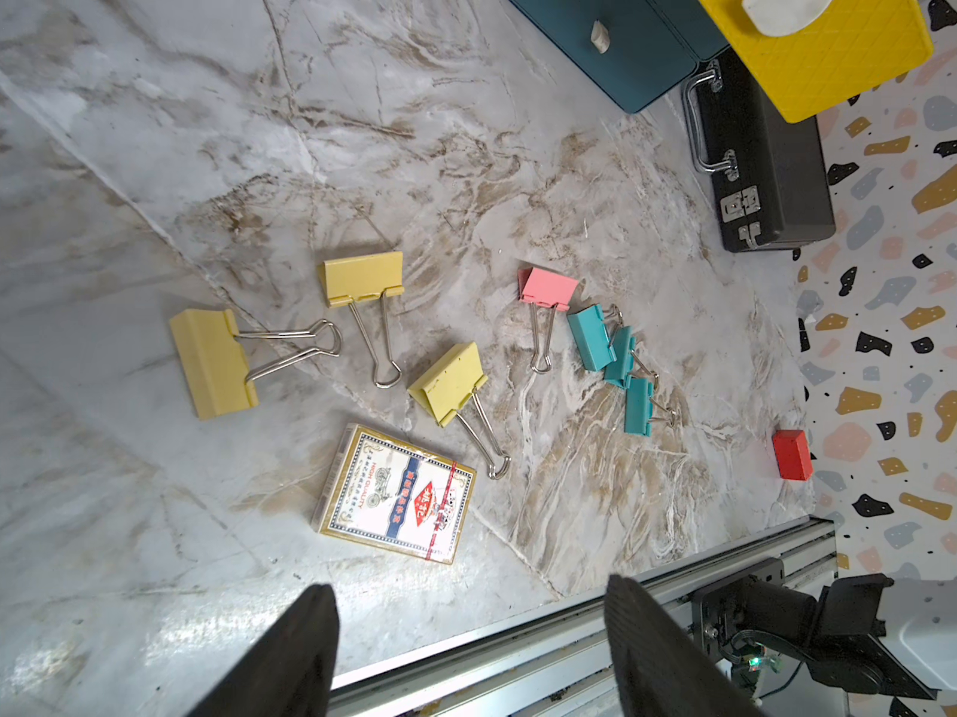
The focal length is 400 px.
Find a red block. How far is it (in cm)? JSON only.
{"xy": [792, 452], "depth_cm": 53.9}
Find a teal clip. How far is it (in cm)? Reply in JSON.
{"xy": [585, 322], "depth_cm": 34.0}
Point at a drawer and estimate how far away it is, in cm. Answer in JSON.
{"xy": [645, 63], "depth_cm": 37.4}
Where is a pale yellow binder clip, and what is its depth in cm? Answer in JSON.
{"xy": [450, 384], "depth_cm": 26.7}
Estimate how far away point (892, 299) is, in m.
0.587
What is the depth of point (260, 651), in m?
0.073
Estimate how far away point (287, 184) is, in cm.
23.8
